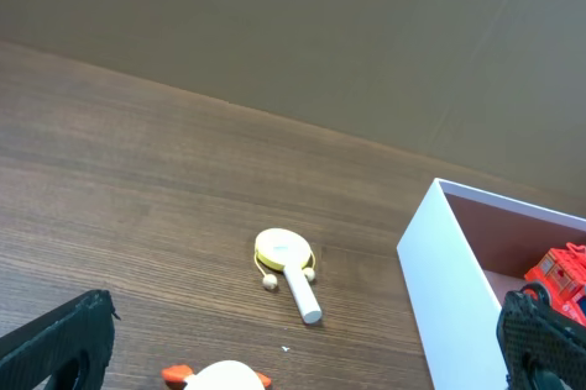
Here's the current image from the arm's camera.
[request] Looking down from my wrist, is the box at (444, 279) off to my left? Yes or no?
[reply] no
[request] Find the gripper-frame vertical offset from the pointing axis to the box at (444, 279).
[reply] down: 13.8 centimetres
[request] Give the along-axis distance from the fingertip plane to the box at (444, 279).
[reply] 16.7 centimetres
